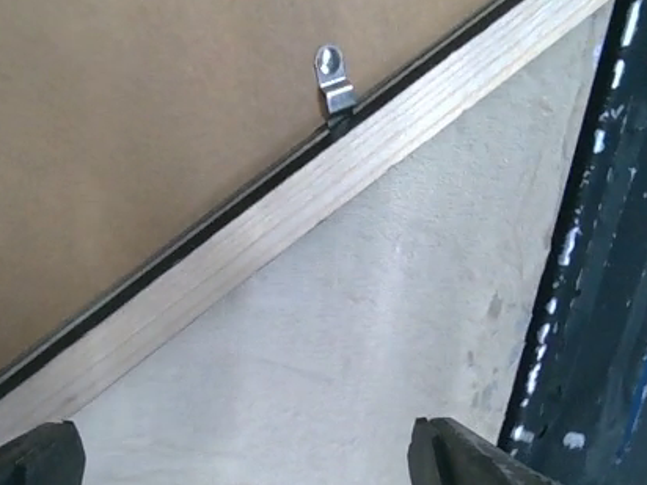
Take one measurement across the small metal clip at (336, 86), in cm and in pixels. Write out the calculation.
Real span ≈ 1.7 cm
Edge pixels: (329, 44), (341, 115)
Span in the image = sqrt((341 - 329)^2 + (115 - 44)^2) = 72 px
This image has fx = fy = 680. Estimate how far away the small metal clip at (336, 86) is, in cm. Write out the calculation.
Depth = focal length * real span / span in the image = 680 * 1.7 / 72 = 16.1 cm
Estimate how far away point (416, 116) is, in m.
0.18
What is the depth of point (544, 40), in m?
0.19
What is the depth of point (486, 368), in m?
0.24
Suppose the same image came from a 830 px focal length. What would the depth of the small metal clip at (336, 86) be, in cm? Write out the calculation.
Depth = focal length * real span / span in the image = 830 * 1.7 / 72 = 19.6 cm
